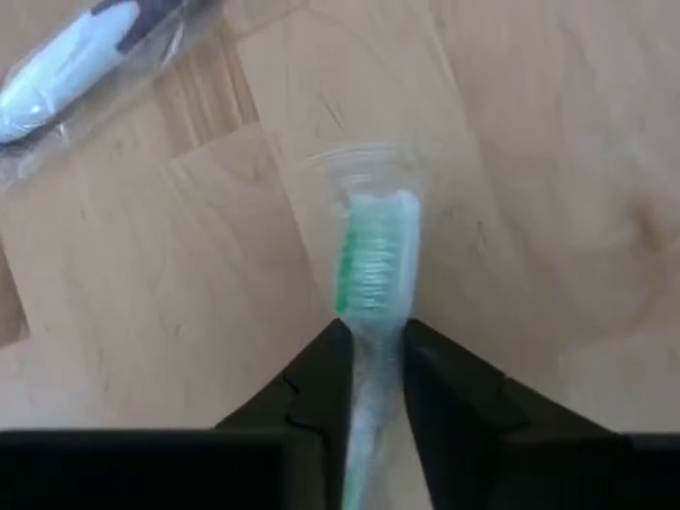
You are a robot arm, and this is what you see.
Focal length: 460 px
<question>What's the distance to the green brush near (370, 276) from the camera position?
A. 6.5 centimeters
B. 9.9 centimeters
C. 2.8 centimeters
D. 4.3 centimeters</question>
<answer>B. 9.9 centimeters</answer>
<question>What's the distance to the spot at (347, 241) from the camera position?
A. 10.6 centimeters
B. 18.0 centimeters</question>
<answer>A. 10.6 centimeters</answer>
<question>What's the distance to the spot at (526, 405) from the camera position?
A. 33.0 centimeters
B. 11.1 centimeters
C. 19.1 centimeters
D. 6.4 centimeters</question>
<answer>D. 6.4 centimeters</answer>
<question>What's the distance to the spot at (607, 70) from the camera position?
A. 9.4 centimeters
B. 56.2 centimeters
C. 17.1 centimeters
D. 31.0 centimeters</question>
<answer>A. 9.4 centimeters</answer>
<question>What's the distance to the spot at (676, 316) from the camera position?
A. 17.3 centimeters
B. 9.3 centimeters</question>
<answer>B. 9.3 centimeters</answer>
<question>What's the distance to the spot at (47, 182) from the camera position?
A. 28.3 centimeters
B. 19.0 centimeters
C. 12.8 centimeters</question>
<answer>C. 12.8 centimeters</answer>
